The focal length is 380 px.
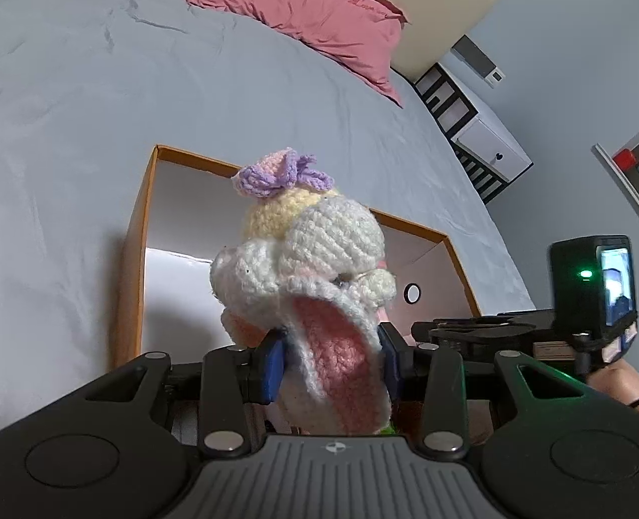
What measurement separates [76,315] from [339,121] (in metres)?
0.597

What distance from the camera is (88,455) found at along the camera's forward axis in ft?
0.167

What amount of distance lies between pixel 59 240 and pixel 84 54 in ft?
1.015

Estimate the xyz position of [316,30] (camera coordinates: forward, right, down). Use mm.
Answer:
(886, -12, -624)

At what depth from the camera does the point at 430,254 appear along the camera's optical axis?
39.4 cm

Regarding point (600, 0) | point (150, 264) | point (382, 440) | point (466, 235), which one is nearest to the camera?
point (382, 440)

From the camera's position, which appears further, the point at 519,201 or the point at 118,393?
the point at 519,201

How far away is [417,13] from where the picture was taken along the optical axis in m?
1.110

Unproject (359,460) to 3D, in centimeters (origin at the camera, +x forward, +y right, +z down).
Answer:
(5.7, 0.6, 3.4)

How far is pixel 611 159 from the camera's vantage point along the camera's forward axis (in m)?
1.233

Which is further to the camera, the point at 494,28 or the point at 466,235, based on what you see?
the point at 494,28

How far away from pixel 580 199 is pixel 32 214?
5.797 ft

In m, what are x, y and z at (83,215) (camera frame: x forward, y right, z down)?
(0.284, -0.211, -0.036)

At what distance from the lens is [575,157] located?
1365mm

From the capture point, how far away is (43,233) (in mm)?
250

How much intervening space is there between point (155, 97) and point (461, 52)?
1418 mm

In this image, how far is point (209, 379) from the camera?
8.5cm

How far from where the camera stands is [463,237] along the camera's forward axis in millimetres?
748

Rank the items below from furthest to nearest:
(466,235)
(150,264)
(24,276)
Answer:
(466,235)
(150,264)
(24,276)

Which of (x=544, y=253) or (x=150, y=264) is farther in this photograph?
(x=544, y=253)

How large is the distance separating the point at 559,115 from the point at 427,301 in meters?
1.628

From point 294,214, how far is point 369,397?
7.0 centimetres

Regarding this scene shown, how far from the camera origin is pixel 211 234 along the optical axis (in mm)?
306
